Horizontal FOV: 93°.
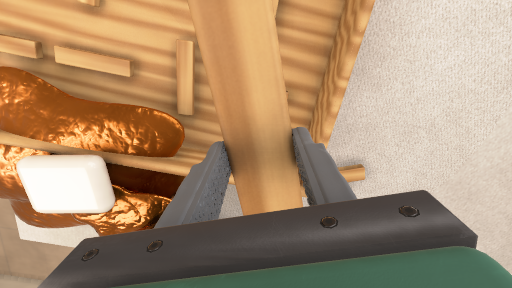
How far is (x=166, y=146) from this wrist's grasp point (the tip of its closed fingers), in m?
0.424

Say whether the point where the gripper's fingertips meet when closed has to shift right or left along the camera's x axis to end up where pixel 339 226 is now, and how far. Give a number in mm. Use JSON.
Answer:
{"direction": "right", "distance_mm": 18}

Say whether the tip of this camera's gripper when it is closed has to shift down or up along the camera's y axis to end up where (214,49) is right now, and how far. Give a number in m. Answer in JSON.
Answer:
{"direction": "up", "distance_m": 0.062}

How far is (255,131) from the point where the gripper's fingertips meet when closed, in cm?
2.2

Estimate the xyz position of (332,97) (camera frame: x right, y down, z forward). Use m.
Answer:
(0.152, -0.092, 0.481)

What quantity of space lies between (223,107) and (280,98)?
39 mm

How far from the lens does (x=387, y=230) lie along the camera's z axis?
0.059 metres

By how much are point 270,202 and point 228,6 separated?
0.138 m

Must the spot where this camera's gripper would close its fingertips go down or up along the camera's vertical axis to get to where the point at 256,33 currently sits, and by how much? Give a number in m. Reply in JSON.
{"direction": "up", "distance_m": 0.070}

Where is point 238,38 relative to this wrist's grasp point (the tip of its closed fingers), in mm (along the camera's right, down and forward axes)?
(-14, -68, -39)

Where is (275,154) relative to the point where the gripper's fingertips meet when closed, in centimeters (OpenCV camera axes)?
(1.0, 0.4, -1.1)

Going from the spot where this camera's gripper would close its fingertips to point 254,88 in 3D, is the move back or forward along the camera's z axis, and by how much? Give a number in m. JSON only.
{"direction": "back", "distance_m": 0.028}

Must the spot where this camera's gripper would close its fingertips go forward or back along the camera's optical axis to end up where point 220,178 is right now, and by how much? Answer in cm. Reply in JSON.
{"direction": "back", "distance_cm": 3.3}

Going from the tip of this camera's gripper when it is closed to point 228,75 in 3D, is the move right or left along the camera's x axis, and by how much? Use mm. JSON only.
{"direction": "left", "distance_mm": 21}

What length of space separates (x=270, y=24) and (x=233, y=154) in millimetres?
88

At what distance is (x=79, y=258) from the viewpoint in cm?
7.2

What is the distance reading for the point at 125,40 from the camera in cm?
55.2

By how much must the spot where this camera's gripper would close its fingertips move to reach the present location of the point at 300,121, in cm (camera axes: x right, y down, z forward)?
(10.9, -6.1, 42.9)

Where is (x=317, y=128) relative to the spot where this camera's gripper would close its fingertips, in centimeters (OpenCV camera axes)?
(13.4, -3.8, 35.6)

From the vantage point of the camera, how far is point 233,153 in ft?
0.575
